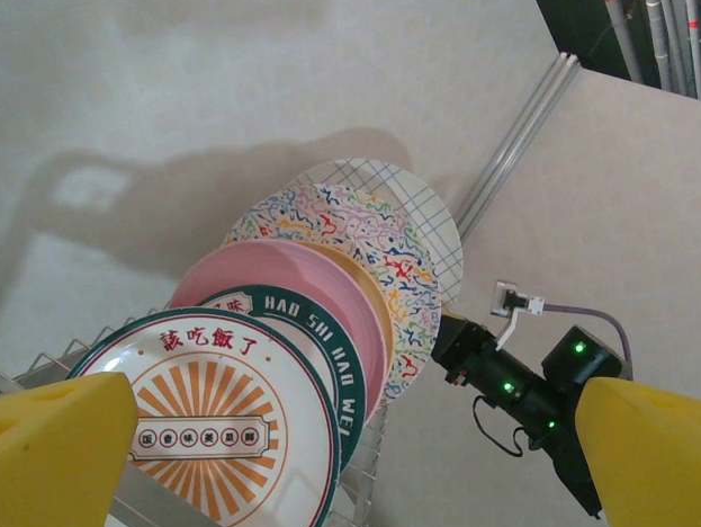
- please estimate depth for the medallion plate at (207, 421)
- 28 cm.
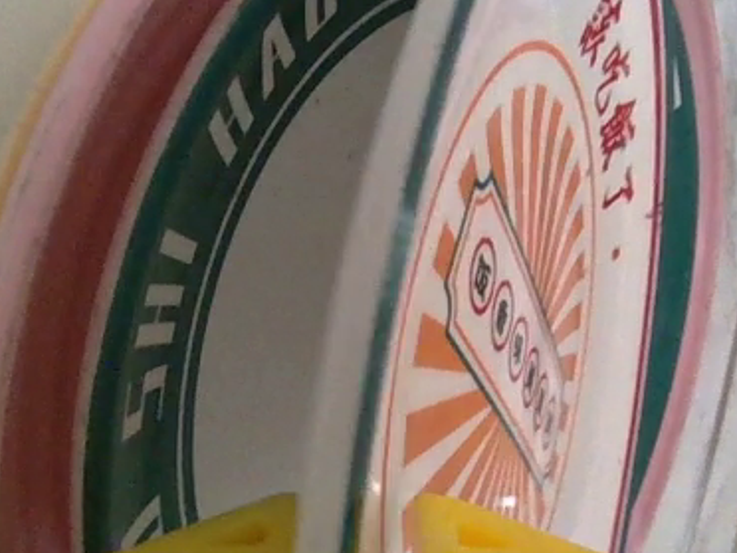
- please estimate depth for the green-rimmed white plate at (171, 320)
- 12 cm.
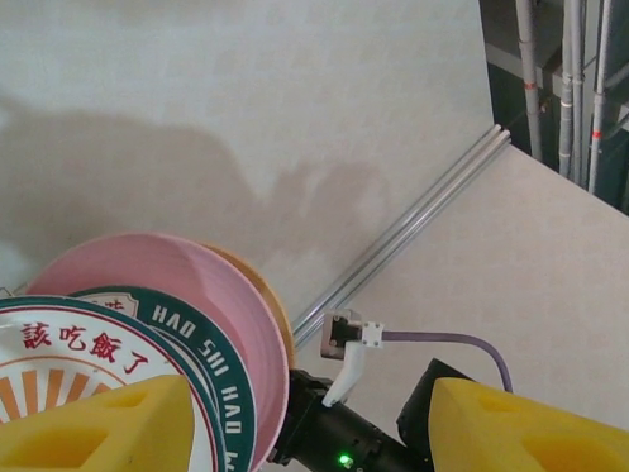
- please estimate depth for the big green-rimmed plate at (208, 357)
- 33 cm.
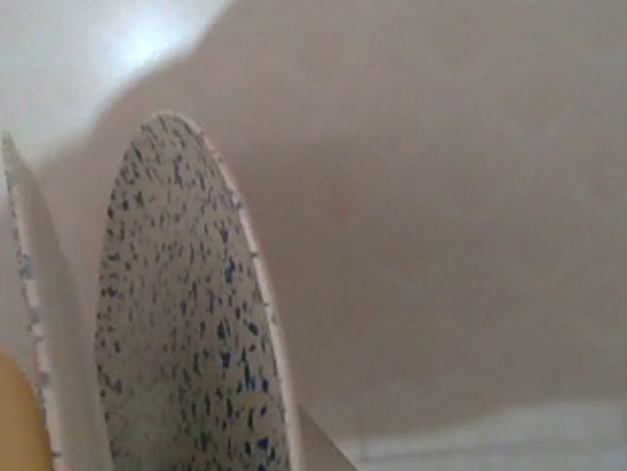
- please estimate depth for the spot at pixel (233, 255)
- 21 cm.
